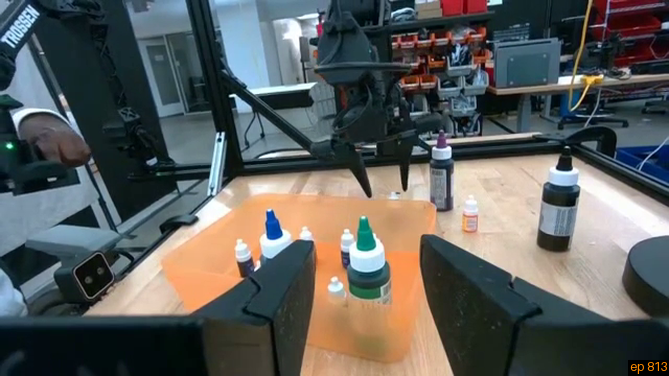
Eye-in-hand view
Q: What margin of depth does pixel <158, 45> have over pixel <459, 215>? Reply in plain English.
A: Relative to the camera, pixel <158, 45> is deeper than pixel <459, 215> by 3.261 metres.
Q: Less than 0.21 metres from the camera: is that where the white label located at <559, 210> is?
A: no
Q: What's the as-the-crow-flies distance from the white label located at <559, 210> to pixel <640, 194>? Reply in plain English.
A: The direct distance between the white label located at <559, 210> and pixel <640, 194> works out to 0.233 metres.
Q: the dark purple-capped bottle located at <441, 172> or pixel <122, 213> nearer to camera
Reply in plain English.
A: In the depth comparison of the dark purple-capped bottle located at <441, 172> and pixel <122, 213>, the closer one is the dark purple-capped bottle located at <441, 172>.
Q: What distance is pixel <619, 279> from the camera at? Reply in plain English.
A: Pixel <619, 279> lies at roughly 0.336 metres from the camera.
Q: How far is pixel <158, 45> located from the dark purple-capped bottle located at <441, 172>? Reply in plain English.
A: Between pixel <158, 45> and the dark purple-capped bottle located at <441, 172>, the distance is 4.210 metres.
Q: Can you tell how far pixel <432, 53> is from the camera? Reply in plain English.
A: Looking through the camera, pixel <432, 53> is about 1.897 metres away.
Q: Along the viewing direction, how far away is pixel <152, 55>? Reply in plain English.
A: Pixel <152, 55> lies at roughly 3.783 metres from the camera.
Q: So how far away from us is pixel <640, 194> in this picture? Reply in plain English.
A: The distance from the camera to pixel <640, 194> comes out to 0.493 metres.
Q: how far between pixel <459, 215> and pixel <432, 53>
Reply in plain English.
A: The actual distance between pixel <459, 215> and pixel <432, 53> is close to 1.652 metres.
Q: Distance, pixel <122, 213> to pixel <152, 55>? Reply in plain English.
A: In the real scene, pixel <122, 213> and pixel <152, 55> are separated by 2.167 metres, point to point.
